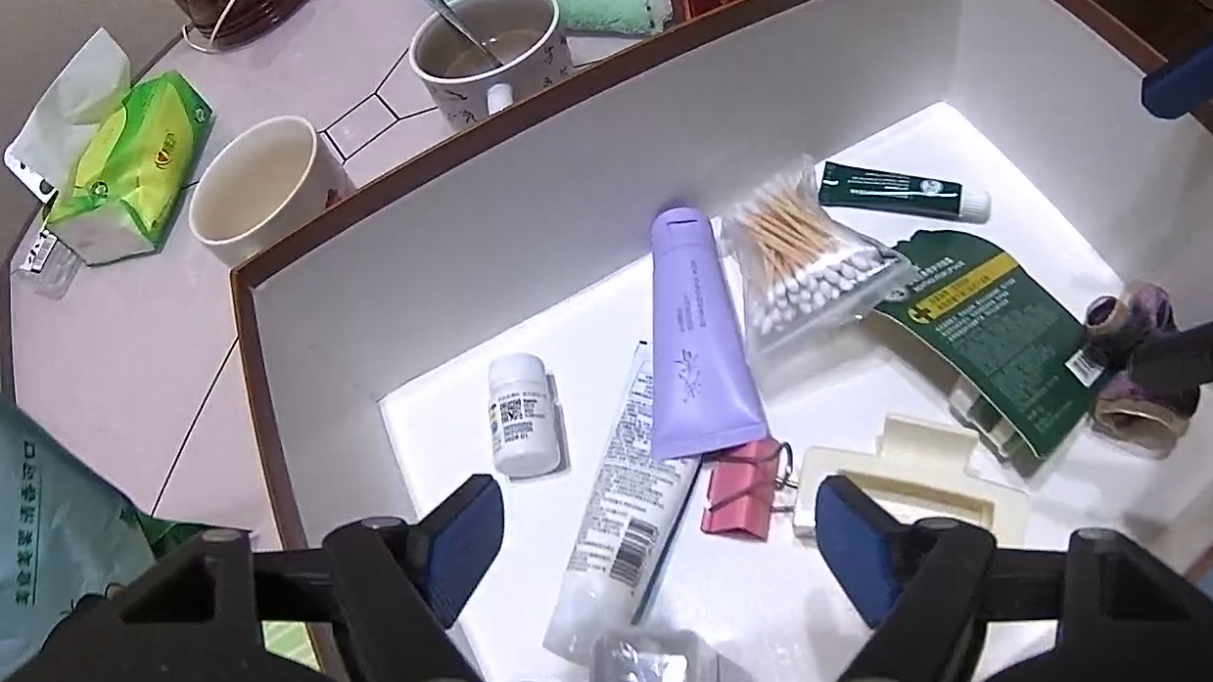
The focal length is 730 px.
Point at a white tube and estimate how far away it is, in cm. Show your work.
Pixel: (637, 498)
Opposite edges: (590, 496), (675, 524)
Span in the image = √((675 − 590)² + (524 − 496)²) = 89 px
Physical span ≈ 3.3 cm
Depth = focal length × physical span ÷ span in the image = 730 × 3.3 ÷ 89 = 27.1 cm
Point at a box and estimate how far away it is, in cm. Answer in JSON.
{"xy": [943, 56], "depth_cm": 32.2}
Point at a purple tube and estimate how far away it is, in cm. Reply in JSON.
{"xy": [703, 387], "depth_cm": 27.7}
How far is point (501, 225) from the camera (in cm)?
27.1
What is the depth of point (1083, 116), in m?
0.27
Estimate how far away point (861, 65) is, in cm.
30.2
